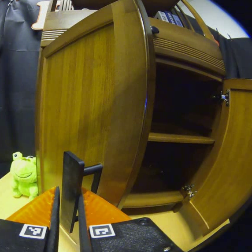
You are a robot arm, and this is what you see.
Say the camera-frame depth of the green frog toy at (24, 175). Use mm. 378 mm or so.
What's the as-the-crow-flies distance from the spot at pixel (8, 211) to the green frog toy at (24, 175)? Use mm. Close to 186 mm.
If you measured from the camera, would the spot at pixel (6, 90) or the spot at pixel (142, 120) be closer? The closer one is the spot at pixel (142, 120).
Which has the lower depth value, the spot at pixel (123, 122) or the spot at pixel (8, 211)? The spot at pixel (123, 122), it seems.
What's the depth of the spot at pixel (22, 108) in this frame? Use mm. The camera is 556 mm from the spot at pixel (22, 108).
